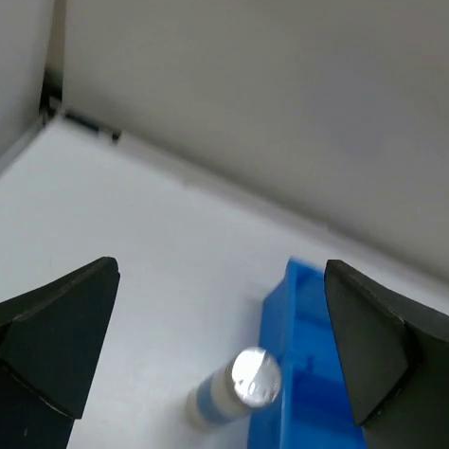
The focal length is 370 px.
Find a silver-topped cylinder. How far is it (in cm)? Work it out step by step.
Pixel: (246, 385)
Edge pixels: (218, 371), (249, 412)
Size in the image = sqrt((249 - 218)^2 + (412 - 371)^2) = 51 px
True size ≈ 5.2 cm
Distance from the camera = focal length * true size / size in the image = 370 * 5.2 / 51 = 37.7 cm
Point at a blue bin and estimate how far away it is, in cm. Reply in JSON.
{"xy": [310, 416], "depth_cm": 54.0}
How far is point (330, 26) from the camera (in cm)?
53.8
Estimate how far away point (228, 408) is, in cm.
39.3
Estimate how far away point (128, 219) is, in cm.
62.1
